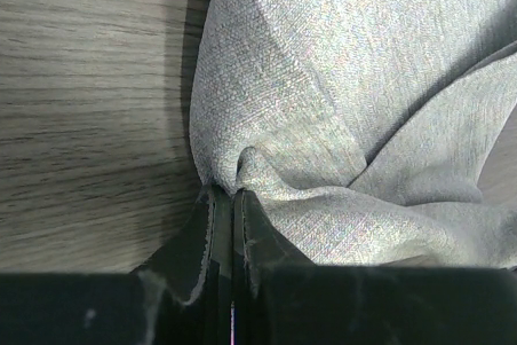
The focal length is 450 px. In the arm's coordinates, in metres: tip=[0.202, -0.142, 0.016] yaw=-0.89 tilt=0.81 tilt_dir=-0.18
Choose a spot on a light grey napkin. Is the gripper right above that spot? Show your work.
Light grey napkin: pixel (392, 1)
Where the gripper would land: (216, 187)
Gap right in the image ≈ 0.085 m
Gap up in the image ≈ 0.057 m
Image right, in the arm's axes = (cos(yaw), sin(yaw)) = (cos(-0.89), sin(-0.89)) = (0.629, -0.777)
Image up, in the arm's axes = (-sin(yaw), cos(yaw)) = (0.777, 0.629)
Move = gap right * image right + gap up * image up = 0.085 * (0.629, -0.777) + 0.057 * (0.777, 0.629) = (0.098, -0.030) m
Target = tip + move = (0.202, -0.142) + (0.098, -0.030) = (0.300, -0.172) m
Distance to move = sqrt(0.098^2 + (-0.030)^2) = 0.102 m
Lined up (within 0.02 m)? 0.102 >= 0.02, so no
